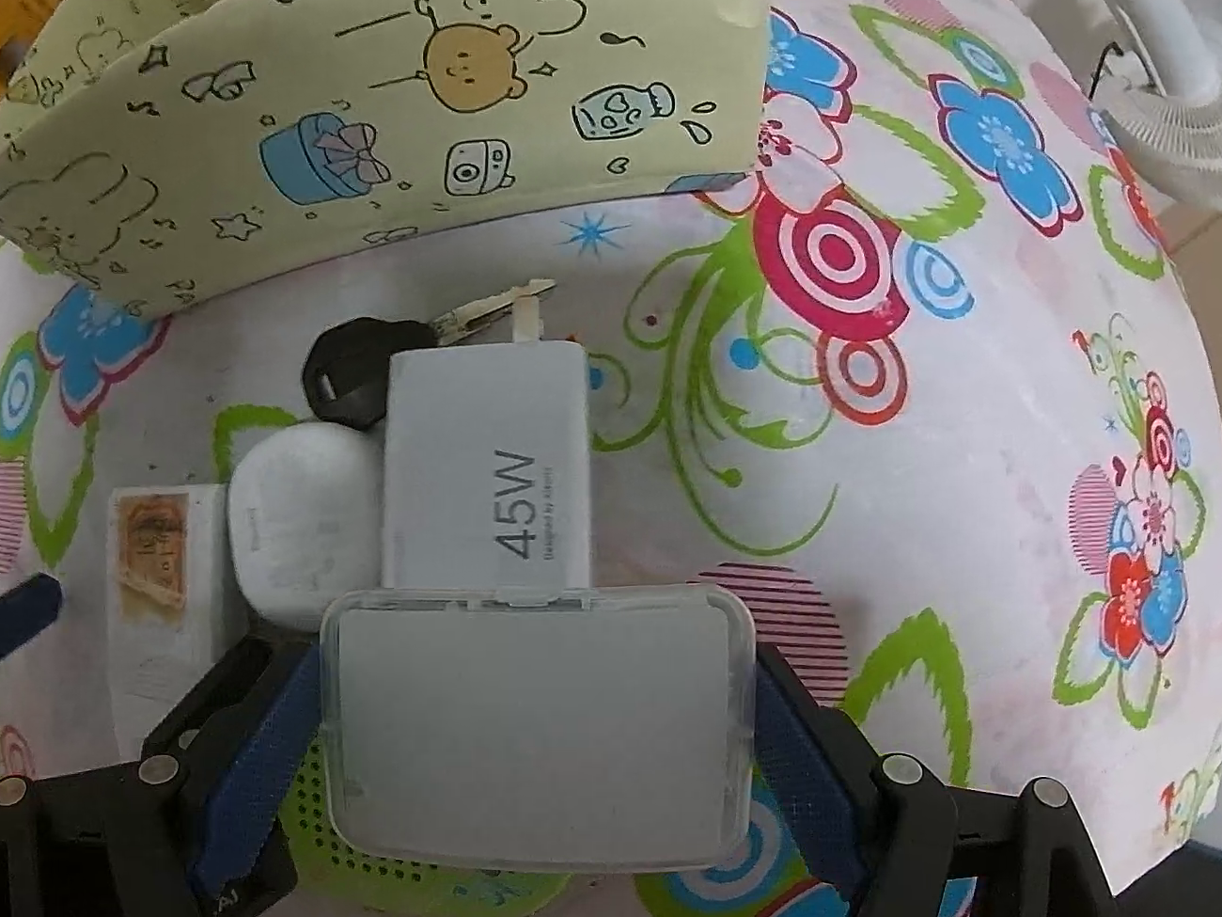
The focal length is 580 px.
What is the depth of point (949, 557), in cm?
13.3
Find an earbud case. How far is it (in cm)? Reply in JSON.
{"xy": [305, 528], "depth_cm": 13.4}
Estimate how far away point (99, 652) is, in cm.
15.8
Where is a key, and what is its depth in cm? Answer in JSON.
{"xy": [347, 377], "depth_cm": 15.4}
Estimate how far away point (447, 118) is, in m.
0.108
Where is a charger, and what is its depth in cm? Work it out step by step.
Location: (488, 471)
Edges: (385, 445), (588, 445)
Apparent span = 588 - 385 = 203 px
Actual span: about 4.6 cm
Depth = focal length * actual span / apparent span = 580 * 4.6 / 203 = 13.1 cm
